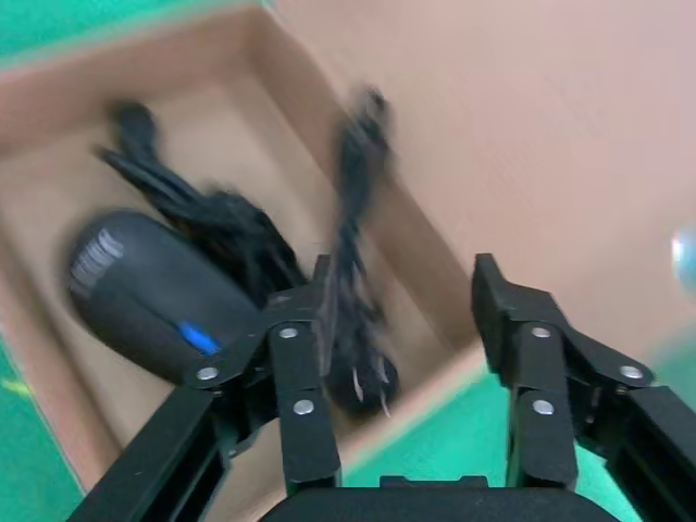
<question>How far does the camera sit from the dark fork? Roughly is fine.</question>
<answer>no dark fork in this image</answer>
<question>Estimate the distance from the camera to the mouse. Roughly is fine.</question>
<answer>0.22 m</answer>
